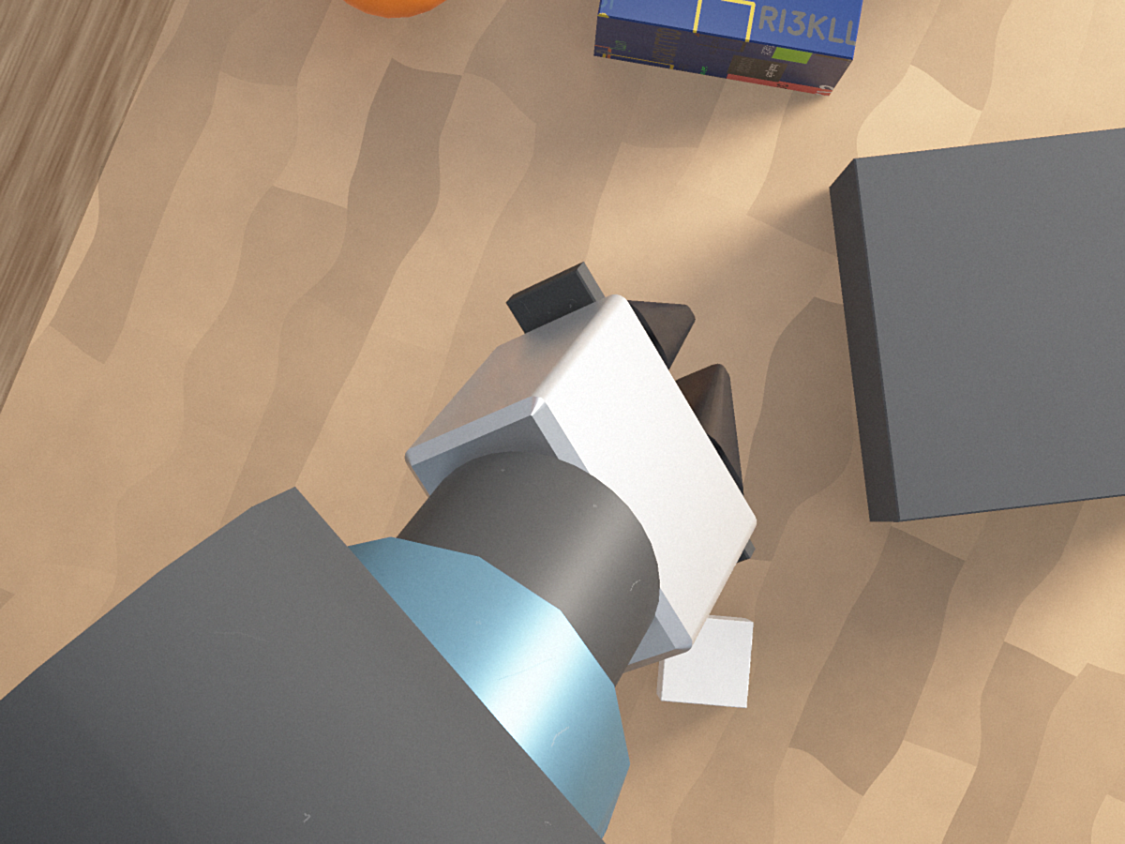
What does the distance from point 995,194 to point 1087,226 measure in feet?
0.131

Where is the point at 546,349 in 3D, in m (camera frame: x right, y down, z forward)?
(-0.004, -0.017, 0.486)

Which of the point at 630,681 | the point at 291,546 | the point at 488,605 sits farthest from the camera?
the point at 630,681

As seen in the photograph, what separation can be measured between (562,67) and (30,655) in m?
0.351

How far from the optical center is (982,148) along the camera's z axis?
833mm

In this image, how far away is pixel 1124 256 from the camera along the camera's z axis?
32.74 inches

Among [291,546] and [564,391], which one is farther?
[564,391]

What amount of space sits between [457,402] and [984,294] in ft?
1.310

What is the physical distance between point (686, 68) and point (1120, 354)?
228mm

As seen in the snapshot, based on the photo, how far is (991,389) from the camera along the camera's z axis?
2.719 ft

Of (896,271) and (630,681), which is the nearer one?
(896,271)

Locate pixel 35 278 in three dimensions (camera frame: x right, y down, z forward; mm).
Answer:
(-469, -127, 1810)

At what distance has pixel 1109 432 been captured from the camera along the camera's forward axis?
82.8 centimetres

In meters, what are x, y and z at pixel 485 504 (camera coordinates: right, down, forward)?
(-0.017, 0.018, 0.434)

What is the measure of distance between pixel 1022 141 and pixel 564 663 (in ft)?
1.673

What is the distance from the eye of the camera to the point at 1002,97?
2.987ft

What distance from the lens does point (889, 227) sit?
83.1 centimetres

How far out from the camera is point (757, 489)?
2.958 ft

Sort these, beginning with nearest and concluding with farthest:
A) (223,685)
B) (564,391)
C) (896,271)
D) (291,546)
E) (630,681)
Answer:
(223,685) < (291,546) < (564,391) < (896,271) < (630,681)

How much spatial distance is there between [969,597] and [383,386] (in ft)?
0.905

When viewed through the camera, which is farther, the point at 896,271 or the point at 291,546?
the point at 896,271

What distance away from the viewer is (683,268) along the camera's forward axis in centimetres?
90.6

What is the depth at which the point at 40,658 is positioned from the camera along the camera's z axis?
0.896 metres
